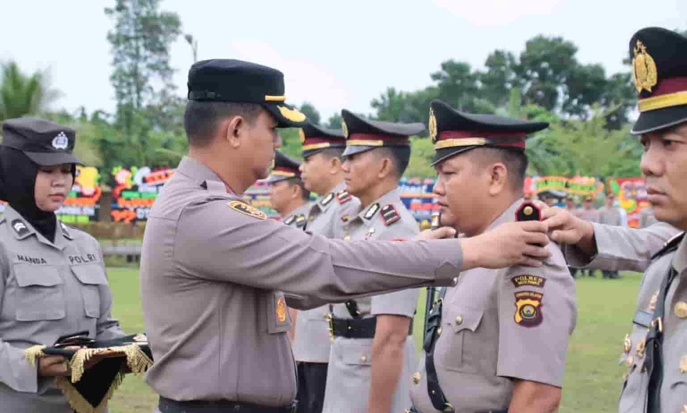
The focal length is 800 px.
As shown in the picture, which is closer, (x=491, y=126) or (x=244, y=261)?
(x=244, y=261)

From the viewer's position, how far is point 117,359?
12.6ft

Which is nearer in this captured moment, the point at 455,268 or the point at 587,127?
the point at 455,268

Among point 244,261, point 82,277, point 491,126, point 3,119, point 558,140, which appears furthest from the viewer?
point 558,140

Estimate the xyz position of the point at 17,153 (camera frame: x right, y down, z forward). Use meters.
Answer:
(-1.71, -0.28, 4.17)

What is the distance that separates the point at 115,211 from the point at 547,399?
879 inches

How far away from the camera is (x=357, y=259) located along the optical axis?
108 inches

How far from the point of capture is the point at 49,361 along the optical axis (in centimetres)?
379

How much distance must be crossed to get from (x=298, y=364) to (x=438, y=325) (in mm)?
3046

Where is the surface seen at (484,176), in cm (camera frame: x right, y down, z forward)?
(57, -12, 320)

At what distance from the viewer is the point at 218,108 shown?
2988mm

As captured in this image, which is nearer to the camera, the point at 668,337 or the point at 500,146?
the point at 668,337

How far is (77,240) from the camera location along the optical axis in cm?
441

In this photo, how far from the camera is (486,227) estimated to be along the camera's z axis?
325 centimetres

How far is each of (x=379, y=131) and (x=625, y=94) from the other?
140 ft

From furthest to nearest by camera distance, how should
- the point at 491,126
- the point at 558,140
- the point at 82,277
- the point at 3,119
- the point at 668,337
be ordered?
the point at 558,140, the point at 3,119, the point at 82,277, the point at 491,126, the point at 668,337

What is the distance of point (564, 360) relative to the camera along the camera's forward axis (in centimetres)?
282

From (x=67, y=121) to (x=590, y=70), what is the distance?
98.1 ft

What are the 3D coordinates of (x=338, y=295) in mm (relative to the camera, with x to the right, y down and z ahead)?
(-17, 306, 2754)

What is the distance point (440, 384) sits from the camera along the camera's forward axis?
3115mm

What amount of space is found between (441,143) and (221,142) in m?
0.92

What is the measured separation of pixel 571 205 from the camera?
21.6m

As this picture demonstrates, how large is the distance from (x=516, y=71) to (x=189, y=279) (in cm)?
4800
